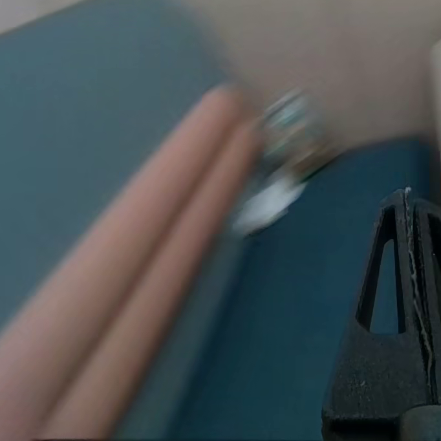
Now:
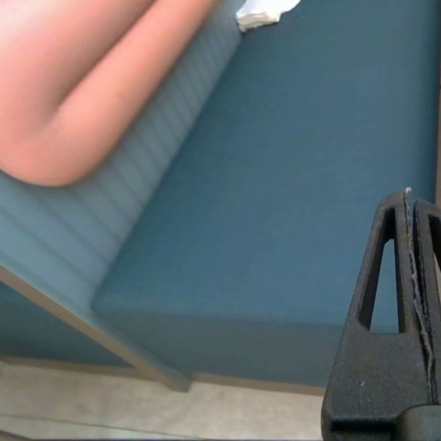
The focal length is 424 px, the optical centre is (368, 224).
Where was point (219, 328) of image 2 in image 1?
out of view
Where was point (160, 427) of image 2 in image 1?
out of view
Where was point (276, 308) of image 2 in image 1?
out of view
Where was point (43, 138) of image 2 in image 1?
out of view
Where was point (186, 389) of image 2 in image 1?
out of view
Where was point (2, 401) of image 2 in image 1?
out of view
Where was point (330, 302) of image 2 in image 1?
out of view
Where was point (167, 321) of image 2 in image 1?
out of view
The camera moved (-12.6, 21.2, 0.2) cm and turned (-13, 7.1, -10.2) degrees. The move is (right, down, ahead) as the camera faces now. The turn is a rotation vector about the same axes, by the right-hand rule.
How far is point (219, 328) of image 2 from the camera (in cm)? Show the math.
In image 1: out of view, so can't triangulate
Estimated depth: about 61.2 cm
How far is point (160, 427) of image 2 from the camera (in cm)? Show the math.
In image 1: out of view, so can't triangulate
Estimated depth: about 97.3 cm
